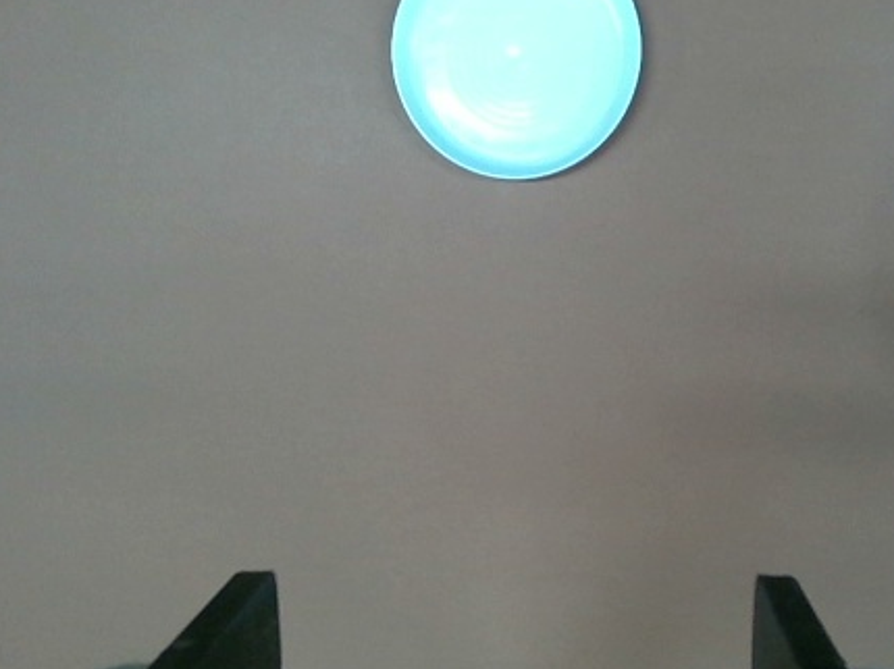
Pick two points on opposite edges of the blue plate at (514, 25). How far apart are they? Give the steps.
Physical size: about 18.5 cm
Edge pixels: (391, 48), (641, 48)
Size in pixels = 641 - 391 = 250 px
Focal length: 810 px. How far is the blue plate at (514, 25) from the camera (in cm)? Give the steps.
Distance = focal length * physical size / size in pixels = 810 * 18.5 / 250 = 59.9 cm
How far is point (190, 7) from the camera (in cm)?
62.0
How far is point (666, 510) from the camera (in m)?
0.659
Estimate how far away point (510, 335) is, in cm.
64.4
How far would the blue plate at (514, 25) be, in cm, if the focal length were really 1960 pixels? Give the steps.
Distance = focal length * physical size / size in pixels = 1960 * 18.5 / 250 = 145.0 cm
